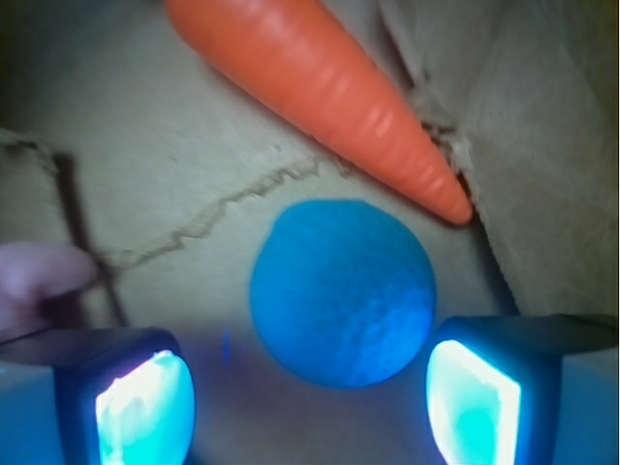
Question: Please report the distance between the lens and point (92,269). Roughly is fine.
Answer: 9 centimeters or so.

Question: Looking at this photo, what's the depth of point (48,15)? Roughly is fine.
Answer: The camera is 9 centimeters from point (48,15).

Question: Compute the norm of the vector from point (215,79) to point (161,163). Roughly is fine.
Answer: They're about 3 centimeters apart.

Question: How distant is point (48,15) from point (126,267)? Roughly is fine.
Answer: It comes to 8 centimeters.

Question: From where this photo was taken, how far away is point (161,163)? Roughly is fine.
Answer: Estimated at 9 centimeters.

